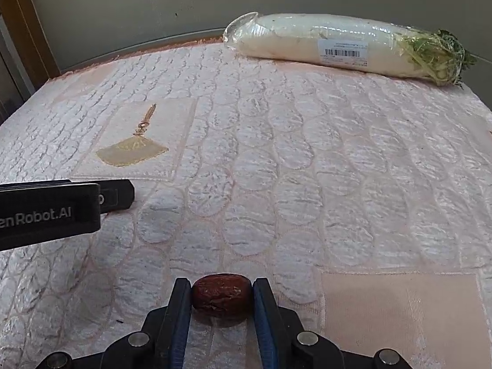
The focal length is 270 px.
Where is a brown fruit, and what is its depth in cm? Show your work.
Position in the image: (217, 294)
Opposite edges: (222, 273), (222, 317)
Size in the image = 317 − 273 = 44 px
Real size ≈ 2.0 cm
Distance = focal length × real size / size in the image = 270 × 2.0 / 44 = 12.3 cm
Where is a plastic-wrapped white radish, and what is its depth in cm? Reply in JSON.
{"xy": [377, 47], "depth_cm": 22.2}
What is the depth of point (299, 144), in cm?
19.5
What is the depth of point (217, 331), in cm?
11.9
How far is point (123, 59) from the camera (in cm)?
45.7
